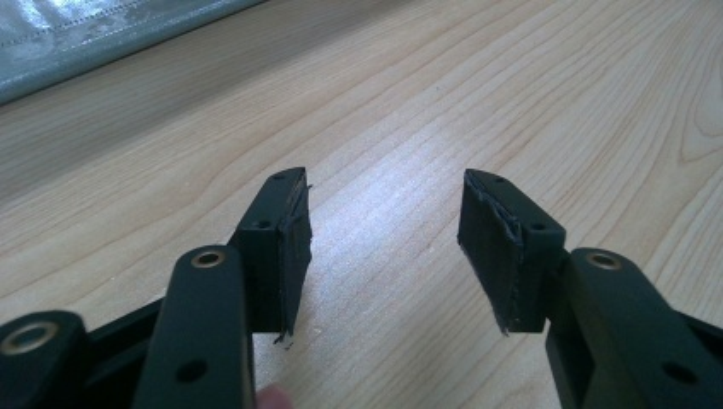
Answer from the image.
Pick the farther one: the point at (261, 63) or the point at (57, 210). Answer in a sentence. -> My answer is the point at (261, 63).
From where this photo was taken, how far away is the point at (26, 51)? I need it in centimetres. Tell me briefly. -> Around 15.3 cm.
Give the 3D distance separating the point at (57, 210) and the point at (72, 239). I need it in centimetres. Tell me briefly. -> approx 1.4 cm
